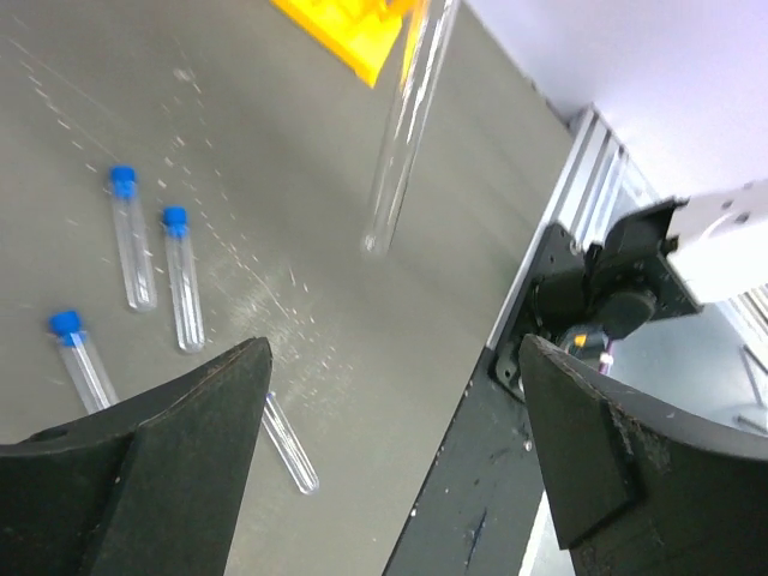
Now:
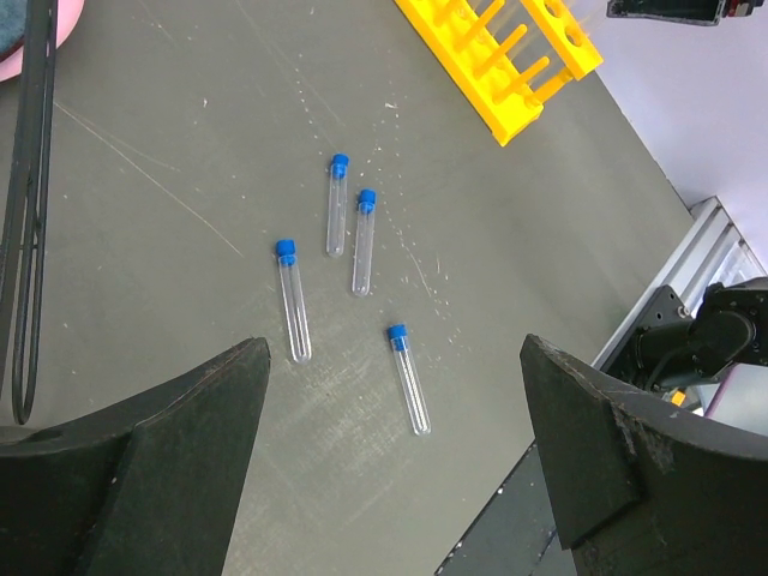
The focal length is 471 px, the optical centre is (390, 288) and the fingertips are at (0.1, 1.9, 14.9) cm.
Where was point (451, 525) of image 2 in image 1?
[366, 572]
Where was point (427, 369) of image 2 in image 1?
[303, 408]
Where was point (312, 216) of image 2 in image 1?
[99, 262]
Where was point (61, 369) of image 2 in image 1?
out of view
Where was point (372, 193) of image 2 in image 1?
[181, 211]
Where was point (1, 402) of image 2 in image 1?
out of view
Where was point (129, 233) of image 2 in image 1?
out of view
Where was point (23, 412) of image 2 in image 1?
out of view
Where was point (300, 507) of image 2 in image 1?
out of view
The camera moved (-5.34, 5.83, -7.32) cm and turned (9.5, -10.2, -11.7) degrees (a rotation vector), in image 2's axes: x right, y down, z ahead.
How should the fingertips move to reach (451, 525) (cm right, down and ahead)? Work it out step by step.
In image 1: (366, 572)
Lens distortion: small
With the camera's turn undone = (366, 572) rotated by (-9.5, 10.2, 11.7) degrees = (379, 686)
Disparity in y = 686 - 525 = 161 px
Pixels from centre = 686 - 288 = 398 px
Depth = (focal length × move down - pixels from centre × move ahead) / disparity = (471 × 5.83 - 398 × (-7.32)) / 161 = (2745.93 - (-2913.36)) / 161 = 5659.29 / 161 = 35.2 cm
Right of the camera = (x - centre x) × depth / focal length = (451 - 390) × 35.2 / 471 = 4.6 cm
Down from the camera = (y - centre y) × depth / focal length = (525 - 288) × 35.2 / 471 = 17.7 cm
Offset = (right, down, depth) - fingertips = (4.6, 17.7, 35.2) - (0.1, 1.9, 14.9) = (4.5, 15.8, 20.3) cm
Between the fingers? no
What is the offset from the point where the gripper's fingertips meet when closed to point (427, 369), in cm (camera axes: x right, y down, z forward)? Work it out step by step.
In image 1: (303, 408)
Lens distortion: small
With the camera's turn undone = (303, 408) rotated by (-9.5, 10.2, 11.7) degrees = (354, 479)
Disparity in y = 479 - 369 = 110 px
Pixels from centre = 479 - 288 = 191 px
Depth = (focal length × move down - pixels from centre × move ahead) / disparity = (471 × 5.83 - 191 × (-7.32)) / 110 = (2745.93 - (-1398.12)) / 110 = 4144.05 / 110 = 37.7 cm
Right of the camera = (x - centre x) × depth / focal length = (427 - 390) × 37.7 / 471 = 3.0 cm
Down from the camera = (y - centre y) × depth / focal length = (369 - 288) × 37.7 / 471 = 6.5 cm
Offset = (right, down, depth) - fingertips = (3.0, 6.5, 37.7) - (0.1, 1.9, 14.9) = (2.9, 4.6, 22.8) cm
Between the fingers? no
